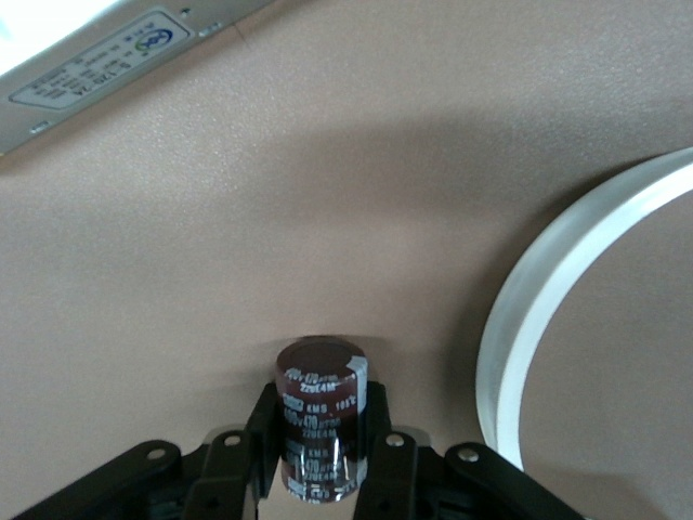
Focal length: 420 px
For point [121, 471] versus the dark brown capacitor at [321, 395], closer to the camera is point [121, 471].
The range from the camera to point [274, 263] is 14.7 cm.
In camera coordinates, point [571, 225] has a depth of 12.8 cm.
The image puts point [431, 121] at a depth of 13.4 cm.
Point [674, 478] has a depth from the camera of 16.4 cm.
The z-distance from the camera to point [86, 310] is 15.2 cm.
